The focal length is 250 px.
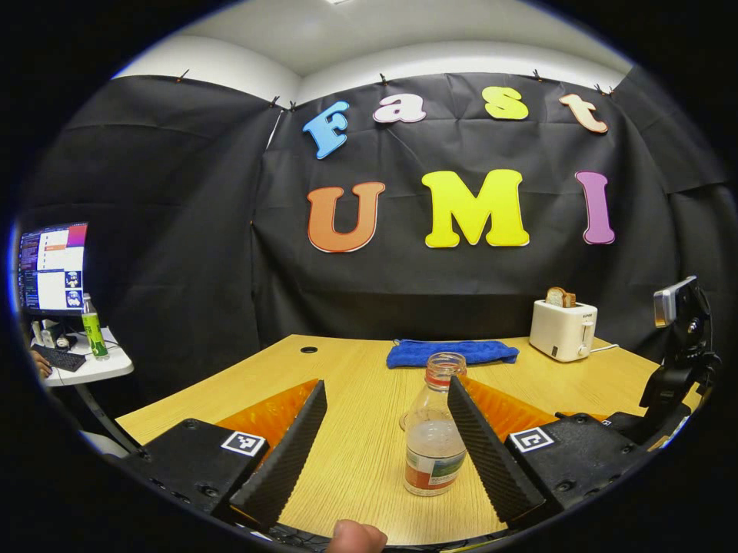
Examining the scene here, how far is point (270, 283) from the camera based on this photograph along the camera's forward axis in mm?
878

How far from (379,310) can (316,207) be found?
469 millimetres

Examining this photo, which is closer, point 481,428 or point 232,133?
point 481,428

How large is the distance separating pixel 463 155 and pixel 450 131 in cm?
13.7

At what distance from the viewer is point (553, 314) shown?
1.599 feet

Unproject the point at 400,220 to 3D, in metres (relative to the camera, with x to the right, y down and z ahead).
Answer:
(0.097, -0.205, 0.760)

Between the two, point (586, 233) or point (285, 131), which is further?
point (285, 131)

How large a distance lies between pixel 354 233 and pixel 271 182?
0.463 m

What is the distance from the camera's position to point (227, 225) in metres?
0.793

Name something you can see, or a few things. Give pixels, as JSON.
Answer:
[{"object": "water bottle", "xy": [435, 438]}]

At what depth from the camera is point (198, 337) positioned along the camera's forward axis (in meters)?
0.665

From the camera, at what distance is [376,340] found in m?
0.739

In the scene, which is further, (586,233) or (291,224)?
(291,224)

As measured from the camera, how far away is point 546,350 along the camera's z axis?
1.605 ft

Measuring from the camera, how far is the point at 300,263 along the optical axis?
2.753 ft

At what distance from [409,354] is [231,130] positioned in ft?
3.822

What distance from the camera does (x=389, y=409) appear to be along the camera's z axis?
14.31 inches

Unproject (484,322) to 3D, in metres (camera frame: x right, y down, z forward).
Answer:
(0.354, 0.159, 0.683)
